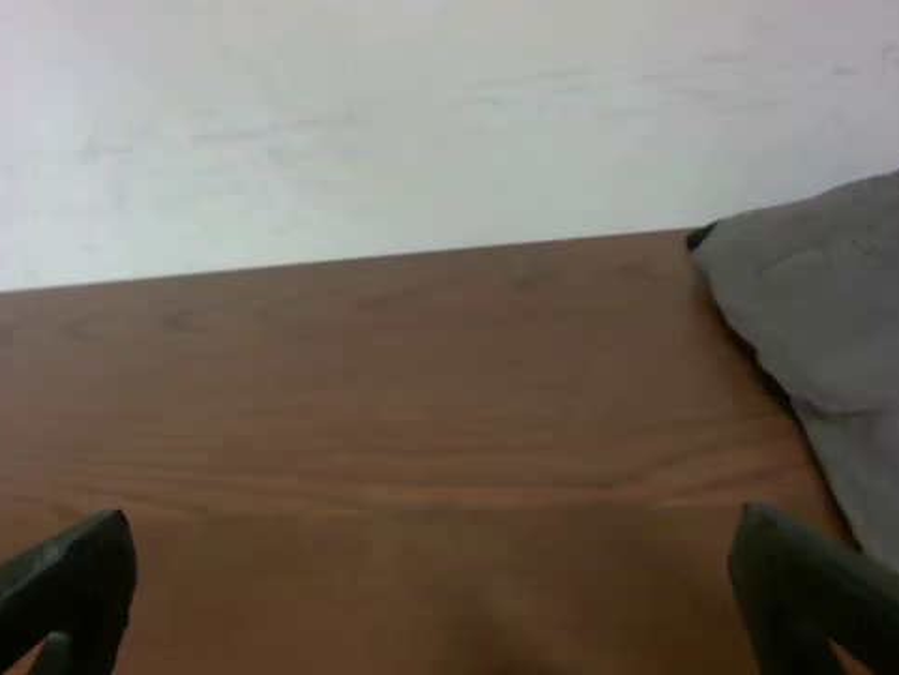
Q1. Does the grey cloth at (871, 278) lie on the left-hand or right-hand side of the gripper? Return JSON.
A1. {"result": "right"}

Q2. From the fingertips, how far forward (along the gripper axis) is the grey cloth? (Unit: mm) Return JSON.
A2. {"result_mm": 282}

